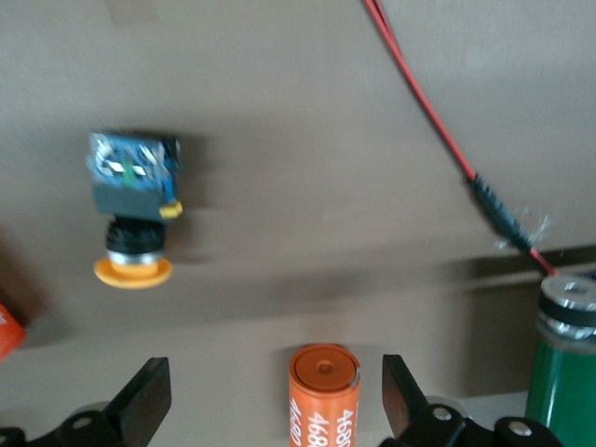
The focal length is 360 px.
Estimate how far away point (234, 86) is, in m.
0.185
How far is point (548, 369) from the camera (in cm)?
18.0
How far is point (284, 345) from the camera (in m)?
0.246
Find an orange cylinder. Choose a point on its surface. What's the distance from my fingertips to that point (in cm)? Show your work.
Where the fingertips would meet: pixel (278, 363), depth ≈ 16.4 cm
Orange cylinder: pixel (323, 370), depth ≈ 22.5 cm
Ahead = object depth - fingertip depth = 22.5 - 16.4 = 6.1 cm
Right of the fingertips ≈ 2.4 cm
Down from the fingertips ≈ 2.7 cm
Straight-line distance = √(ahead² + right² + down²) = √(6.1² + 2.4² + 2.7²) = 7.1 cm
